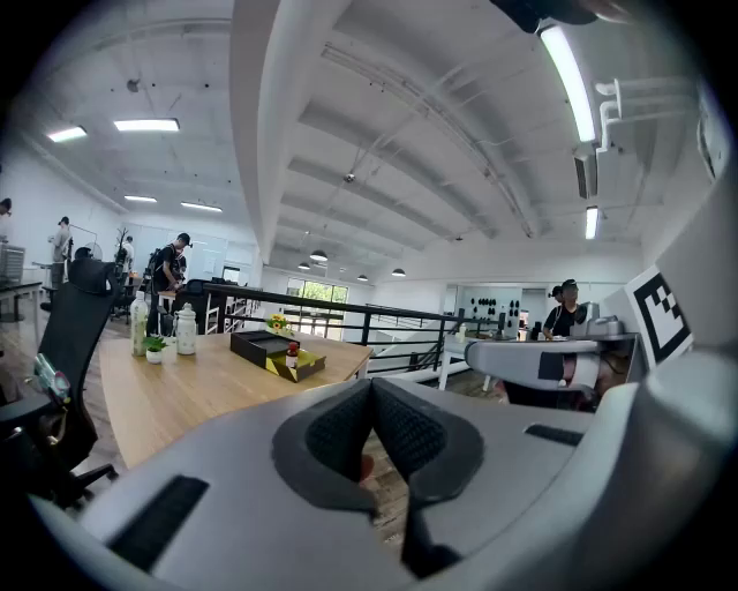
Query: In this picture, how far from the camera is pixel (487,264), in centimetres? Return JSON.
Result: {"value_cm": 482.0}
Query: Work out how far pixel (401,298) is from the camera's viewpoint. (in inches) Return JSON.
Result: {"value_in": 250.7}
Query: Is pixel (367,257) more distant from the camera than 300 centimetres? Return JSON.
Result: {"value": true}
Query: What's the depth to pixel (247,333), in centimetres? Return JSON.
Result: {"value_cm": 71.4}
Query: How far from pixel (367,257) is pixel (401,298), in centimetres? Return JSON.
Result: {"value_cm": 206.9}
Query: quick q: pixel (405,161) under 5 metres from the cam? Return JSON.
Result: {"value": true}
